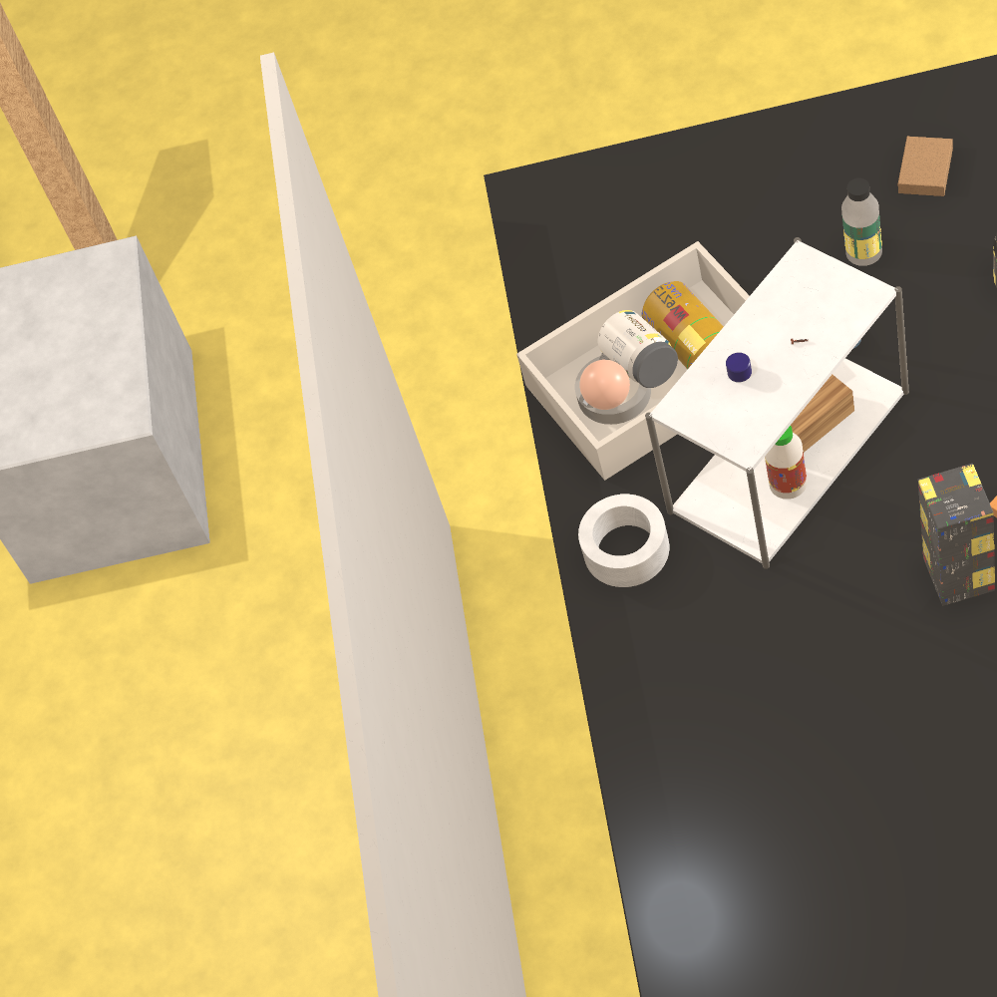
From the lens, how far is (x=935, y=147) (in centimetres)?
343.7

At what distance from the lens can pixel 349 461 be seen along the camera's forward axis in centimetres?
315.9

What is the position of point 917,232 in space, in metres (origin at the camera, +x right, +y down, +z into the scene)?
(0.583, -0.370, 3.389)

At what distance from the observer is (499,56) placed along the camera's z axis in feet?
16.251

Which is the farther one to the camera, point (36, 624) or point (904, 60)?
point (904, 60)

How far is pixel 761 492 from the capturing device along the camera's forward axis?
10.489 ft

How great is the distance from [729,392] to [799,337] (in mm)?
117

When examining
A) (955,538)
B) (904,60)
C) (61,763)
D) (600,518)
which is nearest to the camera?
(955,538)

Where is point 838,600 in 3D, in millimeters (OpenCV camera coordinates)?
(433, 130, 3097)

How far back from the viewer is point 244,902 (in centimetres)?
402.7

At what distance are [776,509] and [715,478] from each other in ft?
0.317

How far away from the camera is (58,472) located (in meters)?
4.182

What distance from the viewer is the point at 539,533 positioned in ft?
14.153

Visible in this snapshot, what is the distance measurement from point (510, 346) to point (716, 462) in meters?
1.362

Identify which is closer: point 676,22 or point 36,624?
point 36,624

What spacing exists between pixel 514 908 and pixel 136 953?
63.5 cm

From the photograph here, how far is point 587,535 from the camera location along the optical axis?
10.370ft
